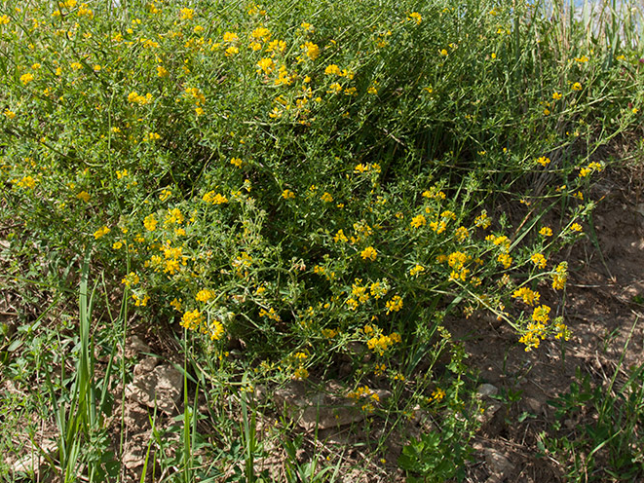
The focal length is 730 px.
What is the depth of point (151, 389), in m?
2.342
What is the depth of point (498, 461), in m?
2.418
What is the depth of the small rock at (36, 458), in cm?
222.3
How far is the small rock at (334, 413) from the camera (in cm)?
231.1
